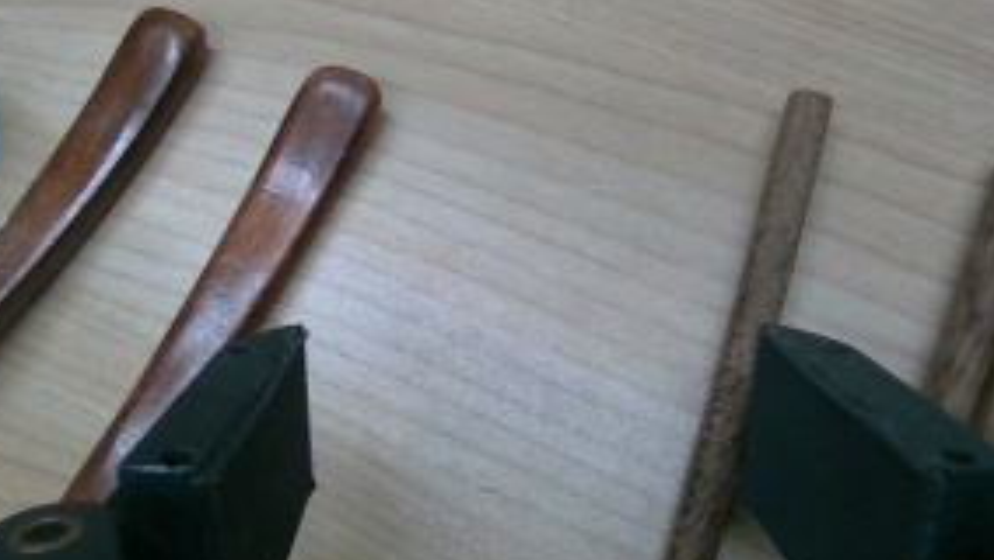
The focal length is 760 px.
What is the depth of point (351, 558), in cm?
11.6
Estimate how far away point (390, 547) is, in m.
0.12
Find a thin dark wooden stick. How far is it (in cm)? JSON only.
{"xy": [327, 124], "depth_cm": 13.5}
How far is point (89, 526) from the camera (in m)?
0.06
